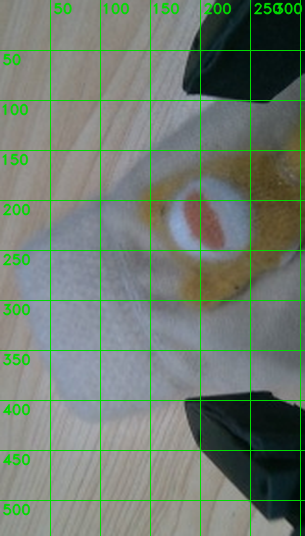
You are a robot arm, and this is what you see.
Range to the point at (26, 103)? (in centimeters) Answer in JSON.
{"answer_cm": 17.0}
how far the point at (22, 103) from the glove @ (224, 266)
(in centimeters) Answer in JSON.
{"answer_cm": 11.9}
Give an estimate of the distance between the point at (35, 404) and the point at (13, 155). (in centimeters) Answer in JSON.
{"answer_cm": 10.9}
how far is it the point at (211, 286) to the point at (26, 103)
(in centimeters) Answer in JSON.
{"answer_cm": 11.5}
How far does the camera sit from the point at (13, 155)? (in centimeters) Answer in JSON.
{"answer_cm": 17.5}
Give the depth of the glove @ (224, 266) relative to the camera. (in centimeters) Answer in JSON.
{"answer_cm": 10.4}
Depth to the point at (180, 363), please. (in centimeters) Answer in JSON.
{"answer_cm": 13.1}
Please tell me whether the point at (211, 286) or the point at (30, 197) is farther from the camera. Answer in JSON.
{"answer": "point at (30, 197)"}
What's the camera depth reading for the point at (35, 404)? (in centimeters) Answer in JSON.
{"answer_cm": 18.1}
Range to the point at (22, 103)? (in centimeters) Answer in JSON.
{"answer_cm": 17.1}
